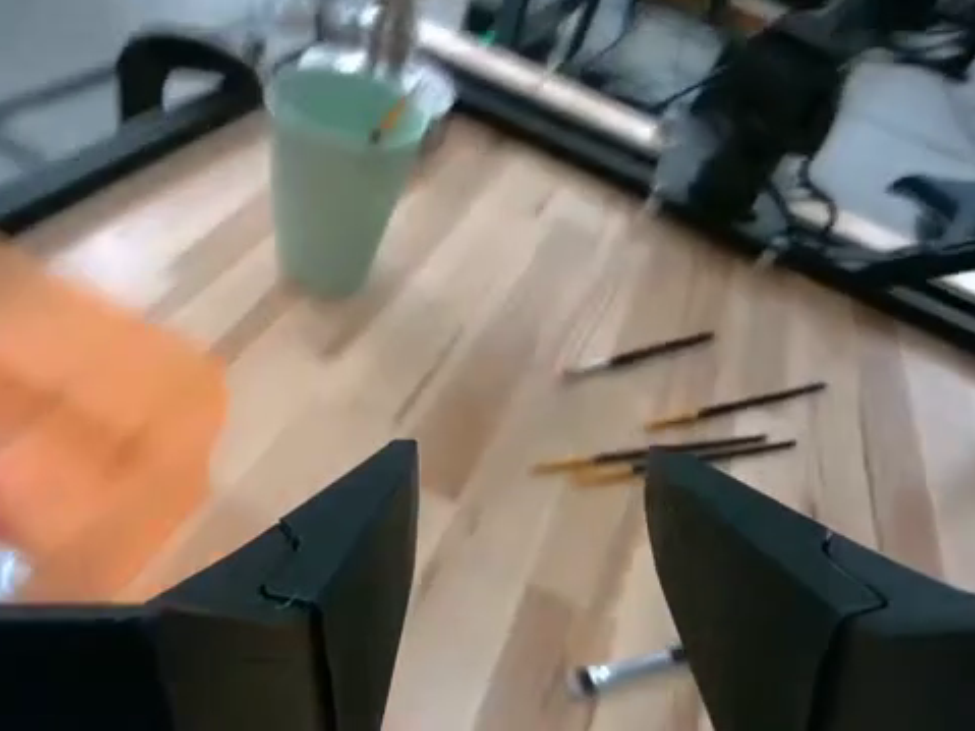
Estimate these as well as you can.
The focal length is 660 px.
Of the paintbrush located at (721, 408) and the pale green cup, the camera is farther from the paintbrush.
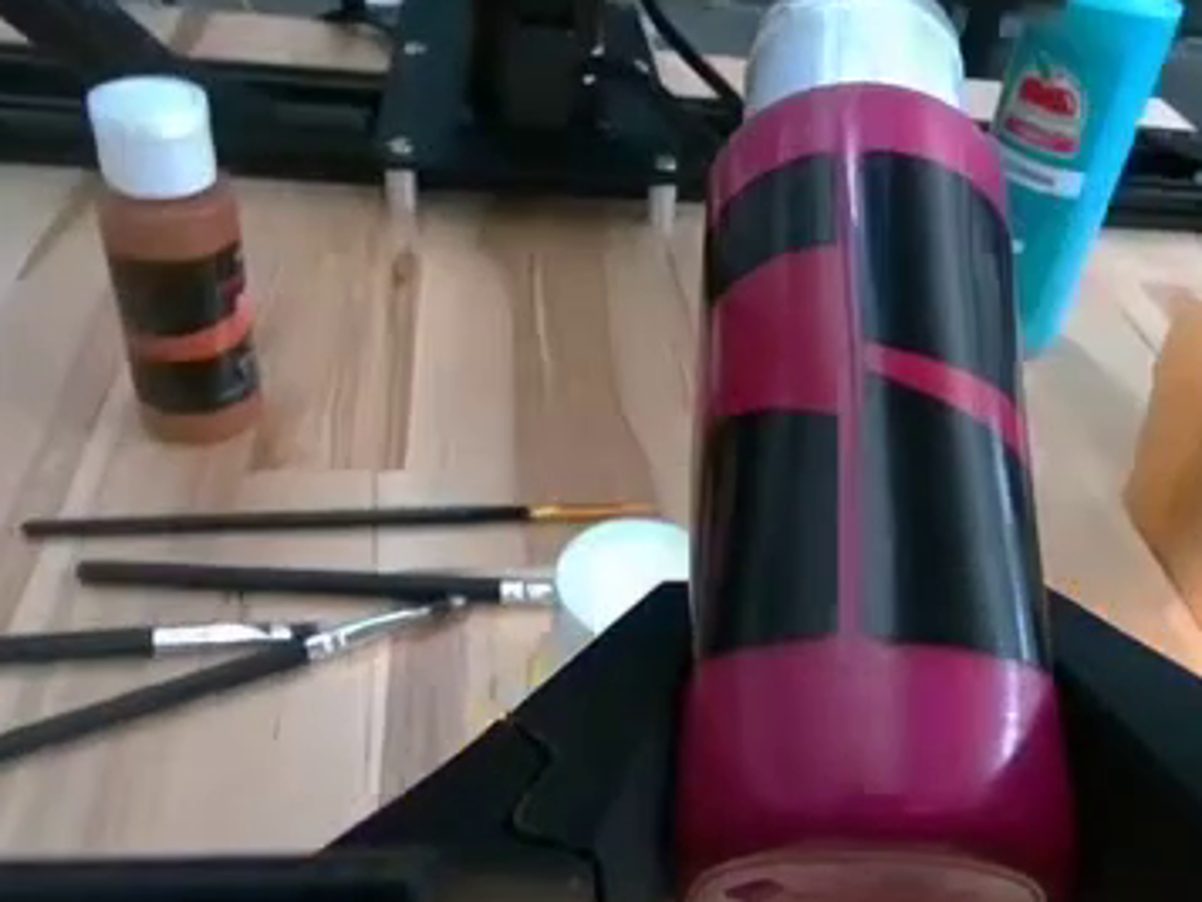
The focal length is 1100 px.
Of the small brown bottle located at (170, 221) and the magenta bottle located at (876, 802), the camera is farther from the small brown bottle.
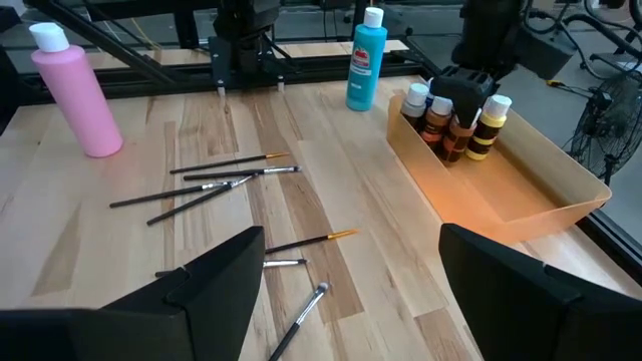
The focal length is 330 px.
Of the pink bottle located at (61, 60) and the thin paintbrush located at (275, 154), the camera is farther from the thin paintbrush.
